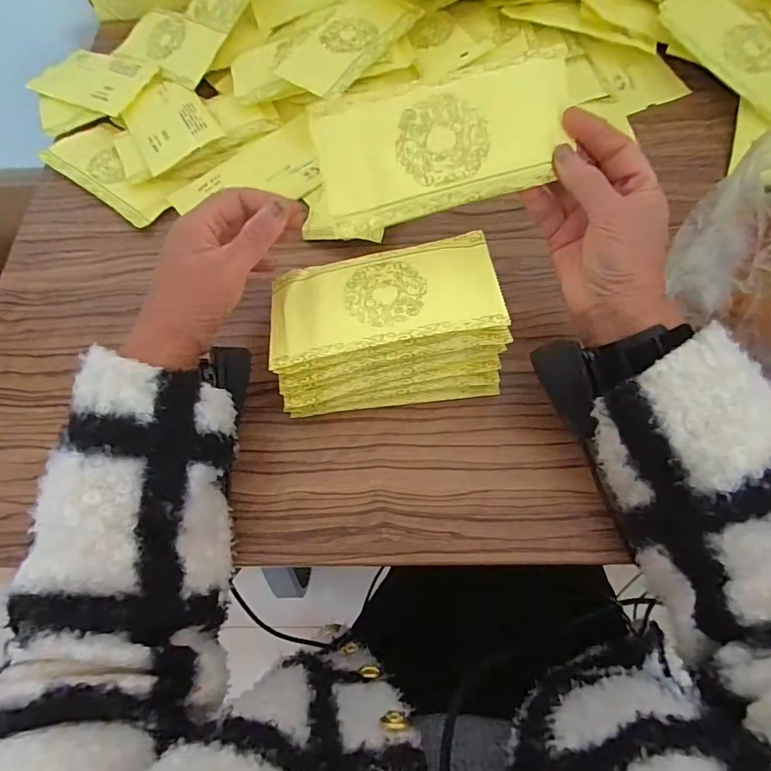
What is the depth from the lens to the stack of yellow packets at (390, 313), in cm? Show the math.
Opposite edges: (269, 362), (508, 310)
Physical span parallel to the image plane ≈ 19.4 cm
Span in the image = √((508 - 269)² + (362 - 310)²) = 245 px
Focal length ≈ 460 px
Depth = focal length × physical span / span in the image = 460 × 19.4 / 245 = 36.4 cm
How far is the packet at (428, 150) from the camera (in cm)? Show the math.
Opposite edges: (321, 176), (570, 103)
Physical span parallel to the image plane ≈ 17.4 cm
Span in the image = √((570 - 321)² + (176 - 103)²) = 259 px
Depth = focal length × physical span / span in the image = 460 × 17.4 / 259 = 30.9 cm
